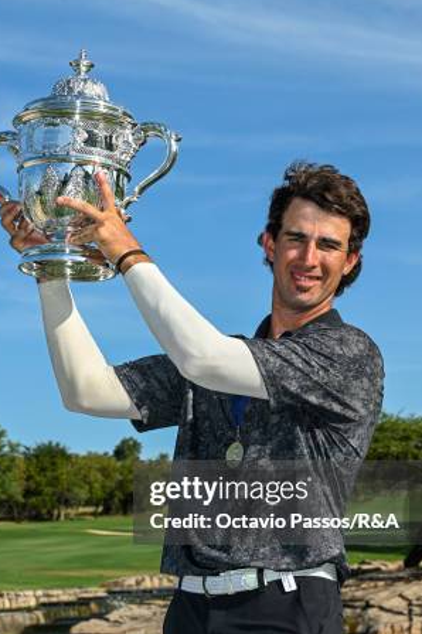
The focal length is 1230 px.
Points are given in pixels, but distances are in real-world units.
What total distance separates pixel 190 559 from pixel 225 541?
12 centimetres

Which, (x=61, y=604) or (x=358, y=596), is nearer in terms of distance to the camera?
(x=358, y=596)

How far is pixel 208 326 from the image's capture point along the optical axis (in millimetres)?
2726

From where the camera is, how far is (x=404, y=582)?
77.5ft

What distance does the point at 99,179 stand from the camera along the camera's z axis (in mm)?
3013

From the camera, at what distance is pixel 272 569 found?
2.93 metres

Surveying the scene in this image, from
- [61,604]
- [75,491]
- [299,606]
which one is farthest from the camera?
[75,491]

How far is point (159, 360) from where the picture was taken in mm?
3364

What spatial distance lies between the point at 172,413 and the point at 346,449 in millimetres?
540

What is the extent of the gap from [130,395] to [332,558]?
72 cm

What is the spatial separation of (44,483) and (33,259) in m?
73.2

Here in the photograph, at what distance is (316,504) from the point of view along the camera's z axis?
2.99m

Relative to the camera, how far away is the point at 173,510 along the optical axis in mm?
3207

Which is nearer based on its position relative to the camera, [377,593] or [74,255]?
[74,255]

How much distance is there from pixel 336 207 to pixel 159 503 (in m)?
1.97

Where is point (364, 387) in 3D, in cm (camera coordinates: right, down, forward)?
(38, 17, 307)

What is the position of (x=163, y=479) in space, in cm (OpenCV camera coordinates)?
(-16, 55, 419)

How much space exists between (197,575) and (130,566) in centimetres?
3206

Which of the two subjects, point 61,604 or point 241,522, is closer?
point 241,522

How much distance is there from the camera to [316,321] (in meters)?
3.17

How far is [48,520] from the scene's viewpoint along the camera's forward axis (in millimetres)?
79137

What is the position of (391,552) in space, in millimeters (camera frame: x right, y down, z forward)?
(6092, 7952, 41315)

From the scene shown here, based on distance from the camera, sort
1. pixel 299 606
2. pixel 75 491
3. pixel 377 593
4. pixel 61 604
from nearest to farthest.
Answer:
pixel 299 606, pixel 377 593, pixel 61 604, pixel 75 491
